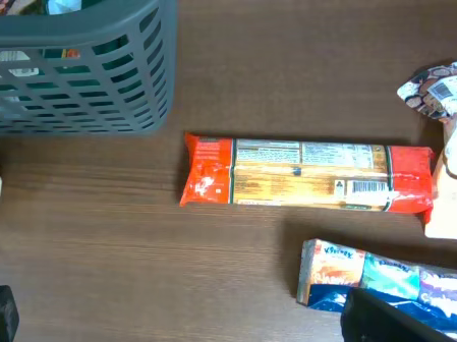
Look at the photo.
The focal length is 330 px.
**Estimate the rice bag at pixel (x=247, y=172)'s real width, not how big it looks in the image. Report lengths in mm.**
Approximately 76 mm.

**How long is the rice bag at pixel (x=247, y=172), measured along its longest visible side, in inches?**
Approximately 10.9 in.

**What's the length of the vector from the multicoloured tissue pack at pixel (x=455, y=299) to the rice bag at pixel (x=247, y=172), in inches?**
Approximately 9.5 in.

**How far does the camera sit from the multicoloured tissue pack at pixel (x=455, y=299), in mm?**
Approximately 320 mm.

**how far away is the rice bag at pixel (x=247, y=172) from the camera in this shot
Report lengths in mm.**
Approximately 398 mm.

